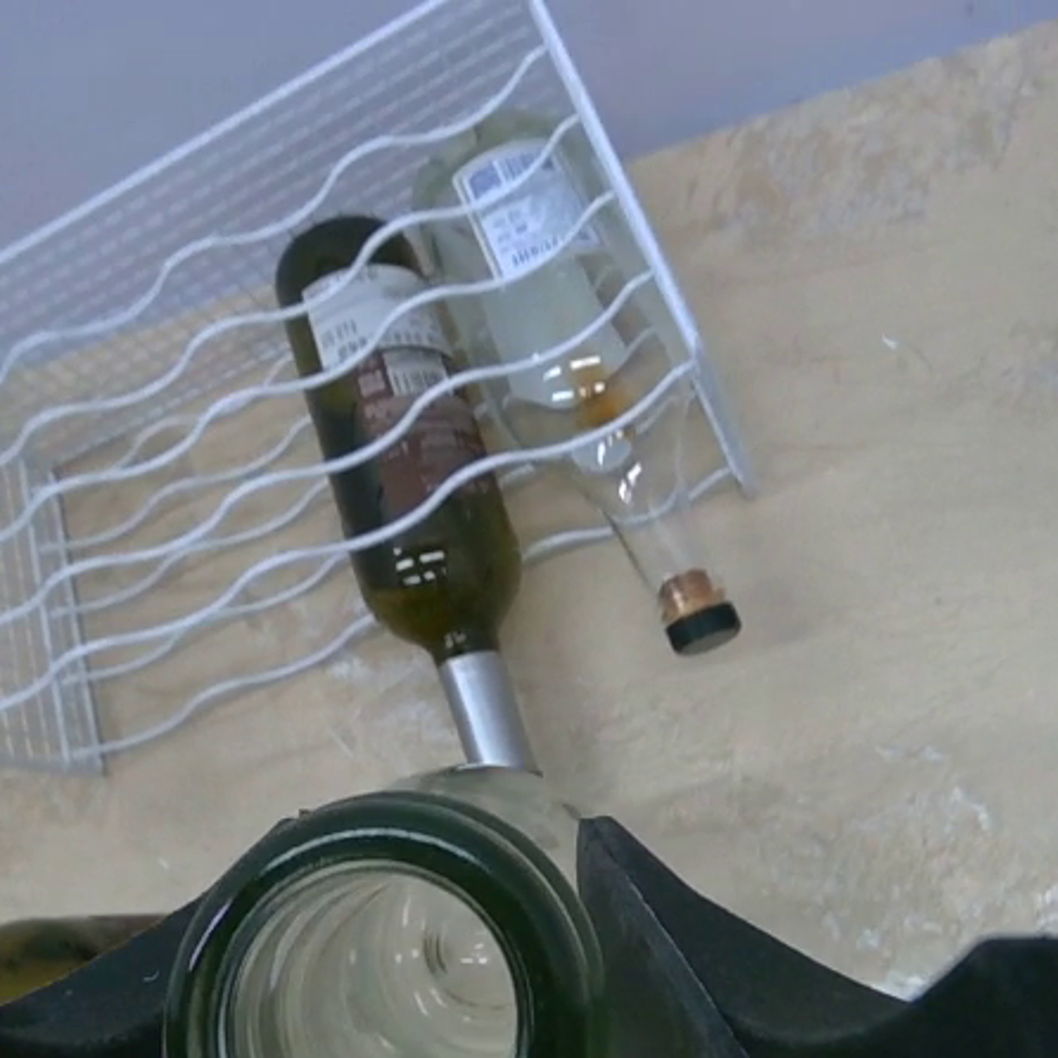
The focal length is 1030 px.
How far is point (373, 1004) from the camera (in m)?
0.104
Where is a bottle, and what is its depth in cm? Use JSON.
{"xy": [556, 397], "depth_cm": 43.7}
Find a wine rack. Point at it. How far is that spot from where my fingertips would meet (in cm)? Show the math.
Where the fingertips would meet: pixel (450, 836), depth ≈ 14.6 cm
Wine rack: pixel (67, 397), depth ≈ 56.8 cm
Forward = object depth − fingertip depth = 56.8 − 14.6 = 42.2 cm
Right of the fingertips ≈ -21.8 cm
Down from the fingertips ≈ -13.8 cm
Distance = √(forward² + right² + down²) = √(42.2² + (-21.8)² + (-13.8)²) = 49.5 cm
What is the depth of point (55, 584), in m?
0.573
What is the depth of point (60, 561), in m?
0.588
